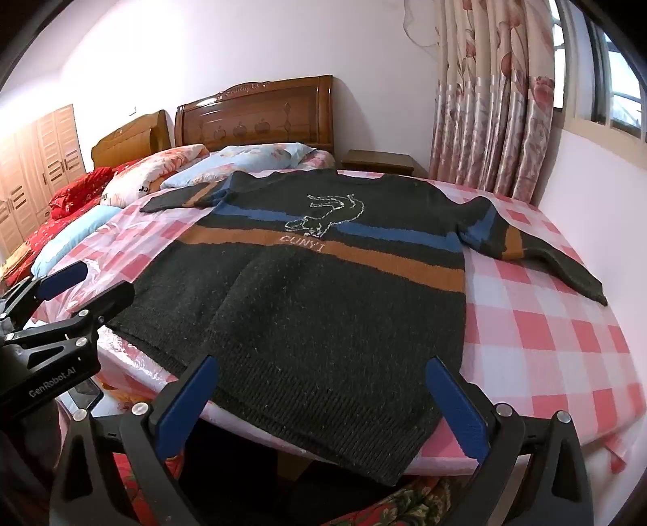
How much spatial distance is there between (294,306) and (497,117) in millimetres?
707

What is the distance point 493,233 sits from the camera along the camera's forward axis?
11.56 inches

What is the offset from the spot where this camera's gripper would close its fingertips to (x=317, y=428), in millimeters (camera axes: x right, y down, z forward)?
(-4, 55, 4)

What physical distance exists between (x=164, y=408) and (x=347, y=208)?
32.7cm

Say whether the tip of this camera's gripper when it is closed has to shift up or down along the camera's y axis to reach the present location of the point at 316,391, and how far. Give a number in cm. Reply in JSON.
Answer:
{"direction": "down", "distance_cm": 3.6}

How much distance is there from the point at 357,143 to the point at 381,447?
1822mm

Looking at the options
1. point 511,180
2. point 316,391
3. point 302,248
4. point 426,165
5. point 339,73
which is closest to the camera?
point 316,391

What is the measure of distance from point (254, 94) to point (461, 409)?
2.009 meters

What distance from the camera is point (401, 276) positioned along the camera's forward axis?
0.753 ft

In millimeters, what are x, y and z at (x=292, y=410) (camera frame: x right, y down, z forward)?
(-20, 84, 143)

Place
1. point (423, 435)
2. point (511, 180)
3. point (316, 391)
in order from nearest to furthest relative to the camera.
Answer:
point (423, 435) < point (316, 391) < point (511, 180)

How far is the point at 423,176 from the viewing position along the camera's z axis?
1.590 metres

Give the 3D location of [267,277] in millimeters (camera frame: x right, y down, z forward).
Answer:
(-53, -3, 236)

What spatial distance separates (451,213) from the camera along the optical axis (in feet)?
1.069

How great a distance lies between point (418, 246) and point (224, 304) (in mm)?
214

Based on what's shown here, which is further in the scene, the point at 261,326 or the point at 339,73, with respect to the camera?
the point at 339,73

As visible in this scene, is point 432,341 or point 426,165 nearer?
point 432,341

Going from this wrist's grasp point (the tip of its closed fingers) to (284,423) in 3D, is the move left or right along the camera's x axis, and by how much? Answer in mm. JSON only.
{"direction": "left", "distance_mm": 26}

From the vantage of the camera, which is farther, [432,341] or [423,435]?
[432,341]

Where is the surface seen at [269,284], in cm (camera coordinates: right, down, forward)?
(-5.0, 0.4, 22.8)

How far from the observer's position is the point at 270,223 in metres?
0.321

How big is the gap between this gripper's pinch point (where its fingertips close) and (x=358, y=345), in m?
0.054

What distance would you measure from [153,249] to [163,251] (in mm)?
36

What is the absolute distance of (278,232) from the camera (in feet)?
0.985

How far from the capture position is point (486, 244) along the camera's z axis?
275 mm

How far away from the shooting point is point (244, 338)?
18.4cm

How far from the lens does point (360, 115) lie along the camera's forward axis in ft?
4.677
